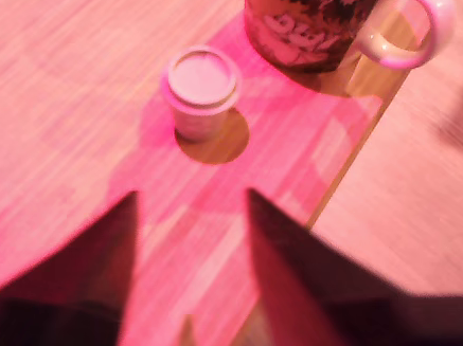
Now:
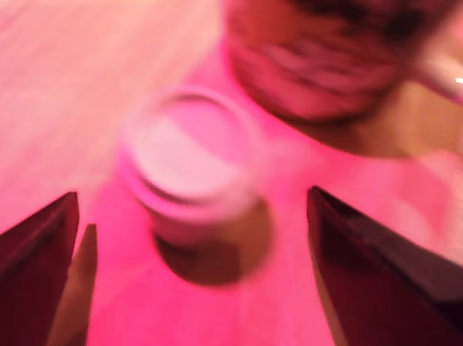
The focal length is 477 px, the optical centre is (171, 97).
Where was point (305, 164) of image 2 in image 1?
[282, 93]
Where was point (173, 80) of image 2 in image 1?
[208, 33]
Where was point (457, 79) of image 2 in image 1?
[383, 48]
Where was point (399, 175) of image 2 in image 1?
[339, 106]
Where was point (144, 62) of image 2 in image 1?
[191, 20]
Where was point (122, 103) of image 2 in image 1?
[174, 43]
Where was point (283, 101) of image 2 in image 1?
[274, 52]
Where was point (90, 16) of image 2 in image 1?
out of view
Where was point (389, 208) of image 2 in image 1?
[327, 123]
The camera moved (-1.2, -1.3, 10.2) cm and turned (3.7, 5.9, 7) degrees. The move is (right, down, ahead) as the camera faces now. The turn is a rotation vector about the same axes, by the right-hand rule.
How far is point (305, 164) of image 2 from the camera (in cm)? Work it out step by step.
In image 1: (282, 93)
Lens distortion: small
Corrected for the turn = (282, 93) rotated by (-3.7, -5.9, -7) degrees = (232, 113)
Parallax in x = 232 - 305 = -73 px
Pixels from centre = 232 - 171 = 61 px
Depth = (focal length * move right - pixels from centre * move ahead) / parallax = (477 * (-1.2) - 61 * 10.2) / (-73) = (-572.4 - 622.2) / (-73) = -1194.6 / (-73) = 16.4 cm
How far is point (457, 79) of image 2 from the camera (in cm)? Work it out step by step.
In image 1: (383, 48)
Lens distortion: small
Corrected for the turn = (383, 48) rotated by (-3.7, -5.9, -7) degrees = (320, 59)
Parallax in x = 320 - 457 = -137 px
Pixels from centre = 320 - 171 = 149 px
Depth = (focal length * move right - pixels from centre * move ahead) / parallax = (477 * (-1.2) - 149 * 10.2) / (-137) = (-572.4 - 1519.8) / (-137) = -2092.2 / (-137) = 15.3 cm
